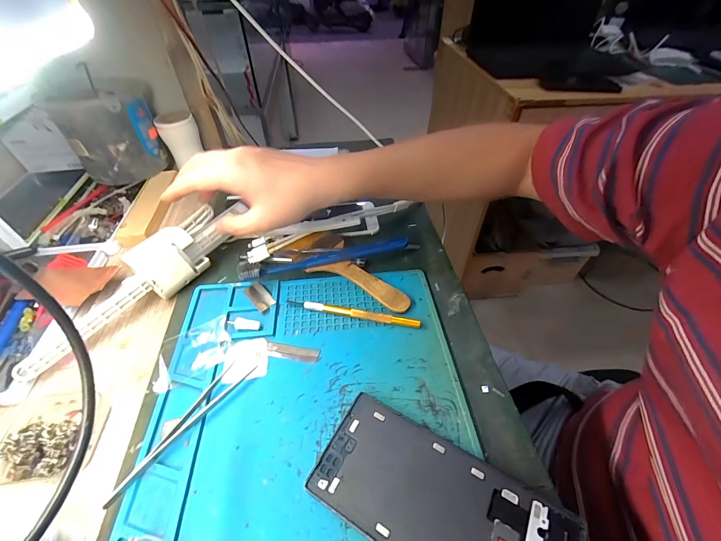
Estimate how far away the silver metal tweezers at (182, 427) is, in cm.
24.6
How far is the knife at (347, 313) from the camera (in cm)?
31.5
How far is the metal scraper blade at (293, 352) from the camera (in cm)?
29.1
